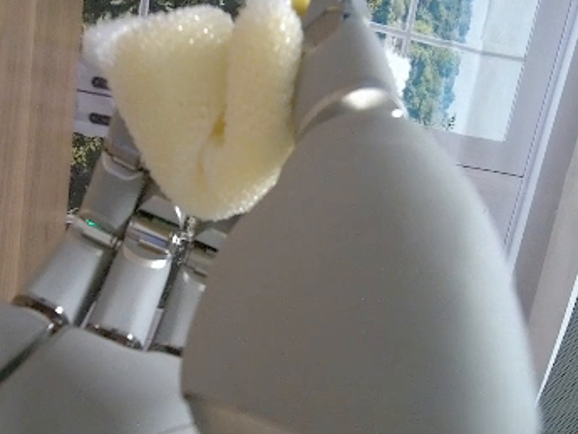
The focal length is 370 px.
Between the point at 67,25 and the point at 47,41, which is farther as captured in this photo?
the point at 67,25

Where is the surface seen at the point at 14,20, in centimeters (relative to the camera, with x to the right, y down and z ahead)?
(-24.8, -16.3, 32.0)

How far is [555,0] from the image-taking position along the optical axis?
714mm

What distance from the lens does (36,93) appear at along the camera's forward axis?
0.376 meters

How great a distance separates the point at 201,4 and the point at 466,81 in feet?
1.427

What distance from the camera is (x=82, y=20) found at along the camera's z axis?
525 mm

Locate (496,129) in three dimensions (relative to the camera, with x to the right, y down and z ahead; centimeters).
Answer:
(33.6, -12.7, 70.7)

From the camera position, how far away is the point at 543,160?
2.423 feet

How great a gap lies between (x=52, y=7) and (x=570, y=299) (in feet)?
3.015

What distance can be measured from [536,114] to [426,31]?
0.774ft

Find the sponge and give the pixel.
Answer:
(195, 99)

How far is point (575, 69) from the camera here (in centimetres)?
74.1

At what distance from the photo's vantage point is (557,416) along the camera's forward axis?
1383 mm

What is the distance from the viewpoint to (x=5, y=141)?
314mm

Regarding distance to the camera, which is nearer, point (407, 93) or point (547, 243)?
point (407, 93)

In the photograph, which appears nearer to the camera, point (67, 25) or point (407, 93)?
point (67, 25)

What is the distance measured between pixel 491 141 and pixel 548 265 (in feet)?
0.801

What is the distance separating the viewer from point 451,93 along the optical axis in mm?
681
